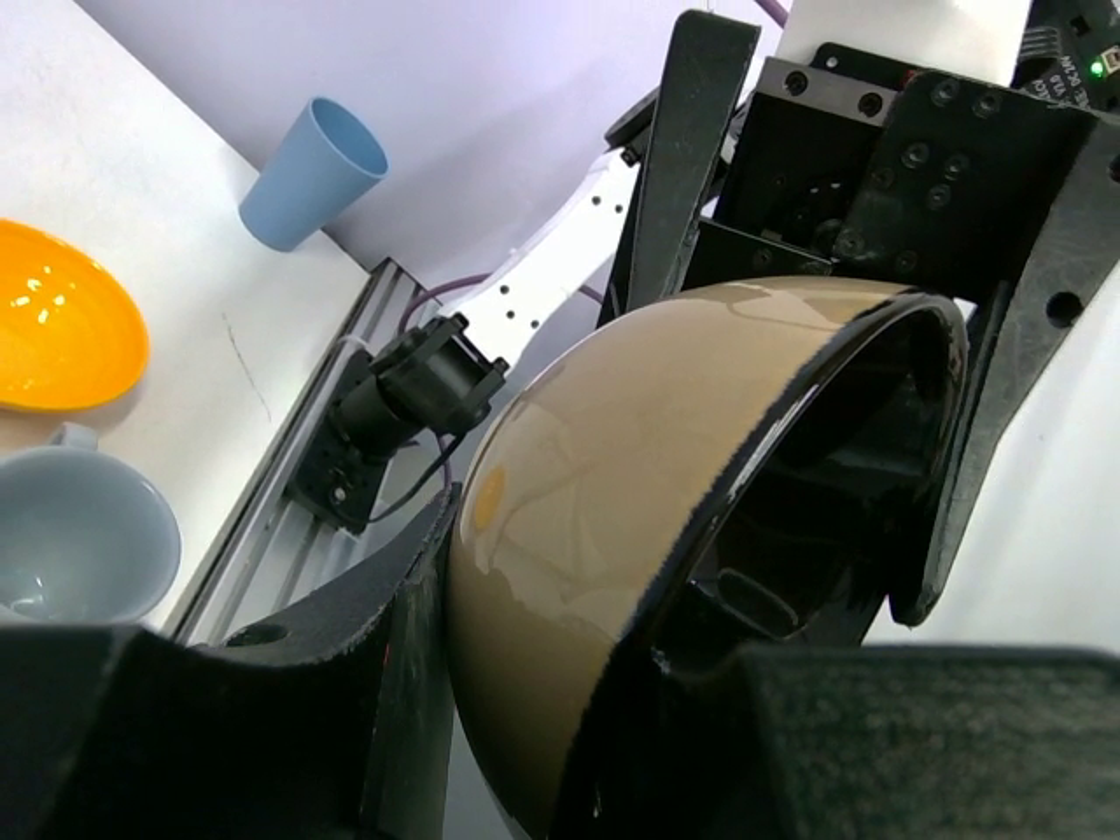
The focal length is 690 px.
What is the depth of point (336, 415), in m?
0.567
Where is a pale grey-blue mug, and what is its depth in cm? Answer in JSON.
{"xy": [91, 543], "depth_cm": 32.8}
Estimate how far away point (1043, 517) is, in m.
1.065
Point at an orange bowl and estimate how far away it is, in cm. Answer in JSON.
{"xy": [72, 328], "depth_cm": 41.2}
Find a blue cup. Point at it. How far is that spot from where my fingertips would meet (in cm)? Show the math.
Where the fingertips would meet: at (530, 506), depth ≈ 14.9 cm
Blue cup: at (328, 158), depth ≈ 57.4 cm
Ahead = object depth − fingertip depth = 57.4 − 14.9 = 42.5 cm
Right of the fingertips ≈ -18.7 cm
Down from the fingertips ≈ -24.2 cm
Distance = √(ahead² + right² + down²) = √(42.5² + (-18.7)² + (-24.2)²) = 52.4 cm
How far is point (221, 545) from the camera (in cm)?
44.5
